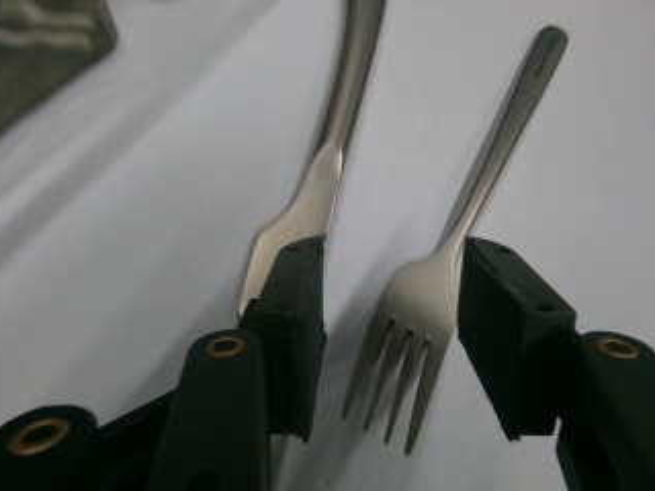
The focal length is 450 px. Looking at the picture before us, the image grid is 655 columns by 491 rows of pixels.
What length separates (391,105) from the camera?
0.540 ft

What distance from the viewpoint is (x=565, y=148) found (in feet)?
0.544

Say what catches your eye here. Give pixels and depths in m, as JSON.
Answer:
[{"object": "knife", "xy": [330, 174], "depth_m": 0.146}, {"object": "fork", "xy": [432, 297], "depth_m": 0.136}]

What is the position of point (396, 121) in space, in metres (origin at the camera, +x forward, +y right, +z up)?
(0.162, 0.025, 0.045)

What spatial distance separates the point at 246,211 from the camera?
5.57 inches

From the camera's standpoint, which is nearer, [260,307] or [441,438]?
[260,307]

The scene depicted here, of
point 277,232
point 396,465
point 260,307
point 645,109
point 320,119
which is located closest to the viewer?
point 260,307

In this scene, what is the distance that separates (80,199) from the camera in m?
0.138

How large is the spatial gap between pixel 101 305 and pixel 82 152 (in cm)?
5.2

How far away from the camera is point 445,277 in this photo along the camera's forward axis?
139mm

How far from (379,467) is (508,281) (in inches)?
2.64

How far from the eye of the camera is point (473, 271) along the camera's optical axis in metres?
0.091

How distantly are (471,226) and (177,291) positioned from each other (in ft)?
0.314

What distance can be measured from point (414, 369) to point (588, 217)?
0.087m

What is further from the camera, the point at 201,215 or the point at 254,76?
the point at 254,76

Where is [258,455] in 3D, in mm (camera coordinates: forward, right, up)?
(50, -8, -23)

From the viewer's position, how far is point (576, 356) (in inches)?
2.62

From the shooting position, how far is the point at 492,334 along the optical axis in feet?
0.268
